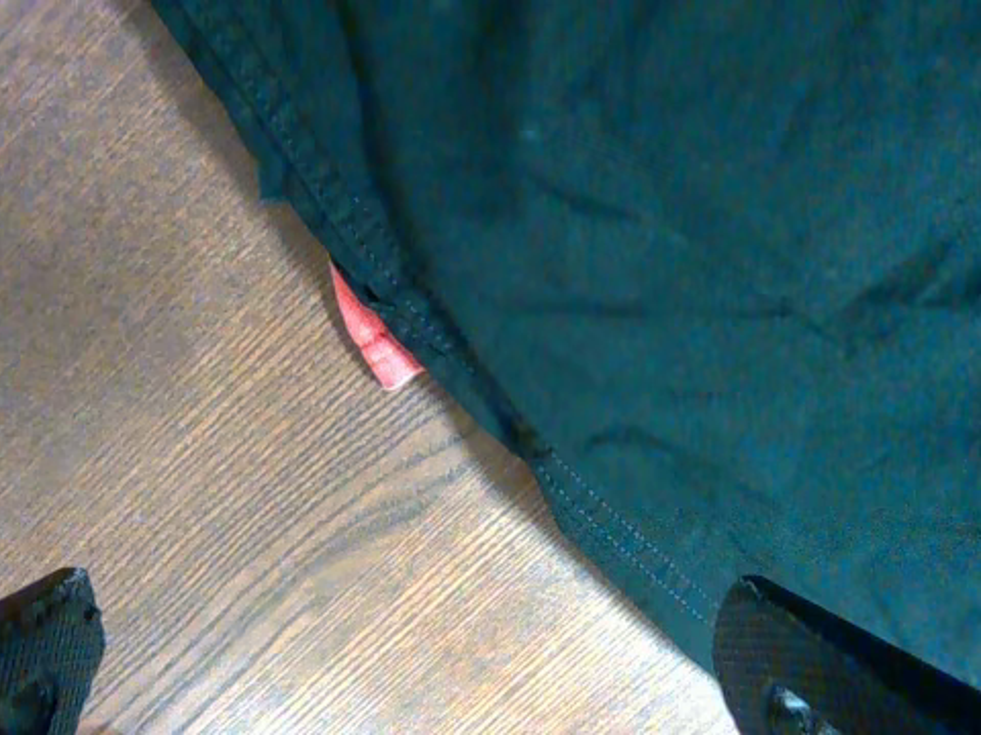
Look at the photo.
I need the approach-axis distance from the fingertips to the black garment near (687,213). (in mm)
133 mm
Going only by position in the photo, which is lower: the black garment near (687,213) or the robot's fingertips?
the robot's fingertips
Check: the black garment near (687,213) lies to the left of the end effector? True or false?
false
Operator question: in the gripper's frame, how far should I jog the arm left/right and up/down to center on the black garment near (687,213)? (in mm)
right by 85 mm / up by 29 mm
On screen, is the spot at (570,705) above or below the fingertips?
below
